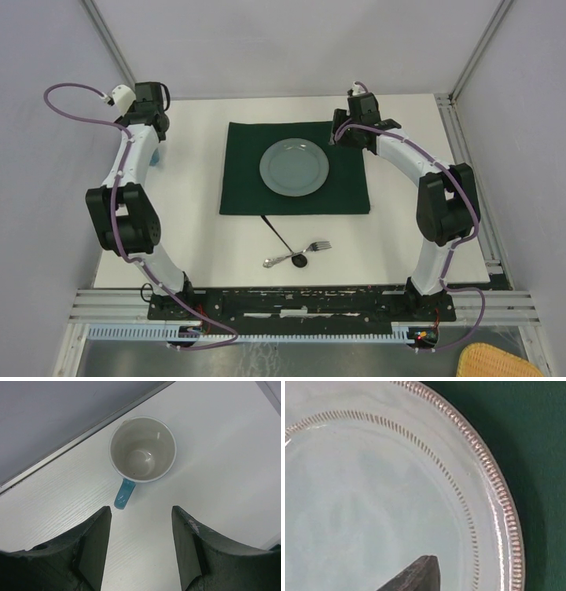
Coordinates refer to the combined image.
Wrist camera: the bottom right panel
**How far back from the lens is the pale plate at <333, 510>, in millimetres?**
about 299 millimetres

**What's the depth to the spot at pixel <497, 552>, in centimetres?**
about 24.1 centimetres

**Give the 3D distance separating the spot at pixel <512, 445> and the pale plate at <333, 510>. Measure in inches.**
about 4.7 inches

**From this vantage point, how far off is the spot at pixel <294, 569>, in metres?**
about 0.317 metres

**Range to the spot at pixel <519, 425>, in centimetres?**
about 24.4 centimetres

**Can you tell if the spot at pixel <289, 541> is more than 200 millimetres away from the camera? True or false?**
true

